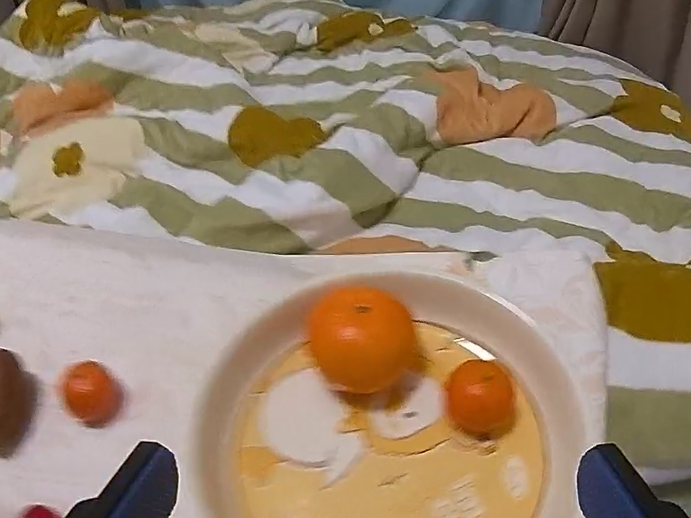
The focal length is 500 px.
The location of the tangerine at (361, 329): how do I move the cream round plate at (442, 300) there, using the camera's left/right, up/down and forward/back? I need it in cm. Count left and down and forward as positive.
4.5, 1.5, -4.3
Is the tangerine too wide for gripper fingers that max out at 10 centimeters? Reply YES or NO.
NO
